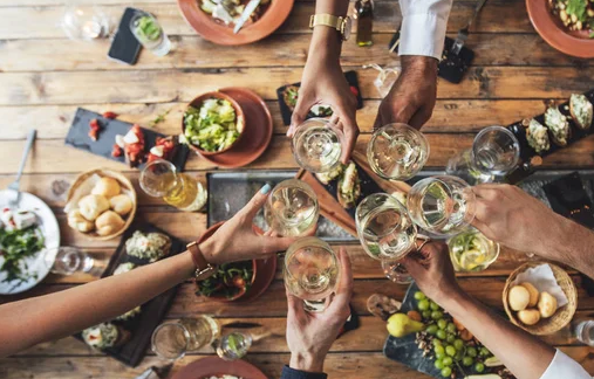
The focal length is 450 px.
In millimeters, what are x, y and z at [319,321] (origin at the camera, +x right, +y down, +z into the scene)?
(83, 489, 1661)

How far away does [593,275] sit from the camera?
5.81ft

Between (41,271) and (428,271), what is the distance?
72.9 inches

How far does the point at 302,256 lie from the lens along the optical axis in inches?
66.7

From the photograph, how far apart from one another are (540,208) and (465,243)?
44 centimetres

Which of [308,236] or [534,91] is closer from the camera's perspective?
[308,236]

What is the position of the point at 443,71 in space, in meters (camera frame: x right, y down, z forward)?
(0.76, -0.61, 2.31)

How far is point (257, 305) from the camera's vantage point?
2.23m

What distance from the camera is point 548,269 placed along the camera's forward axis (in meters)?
2.01

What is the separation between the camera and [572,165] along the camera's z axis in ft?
7.29

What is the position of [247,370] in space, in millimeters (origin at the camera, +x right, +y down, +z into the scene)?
(-229, 848, 2109)

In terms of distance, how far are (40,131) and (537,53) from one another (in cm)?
270

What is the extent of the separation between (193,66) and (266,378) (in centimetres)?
165

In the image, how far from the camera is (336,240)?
87.1 inches

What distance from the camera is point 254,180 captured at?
2.29 m

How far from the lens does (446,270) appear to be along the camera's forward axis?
172 cm

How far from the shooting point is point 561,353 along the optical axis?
1651mm

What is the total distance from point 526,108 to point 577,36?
1.44 feet

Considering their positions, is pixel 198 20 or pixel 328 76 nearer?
pixel 328 76

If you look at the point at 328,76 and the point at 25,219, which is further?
the point at 25,219

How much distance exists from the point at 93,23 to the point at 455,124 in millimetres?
2025
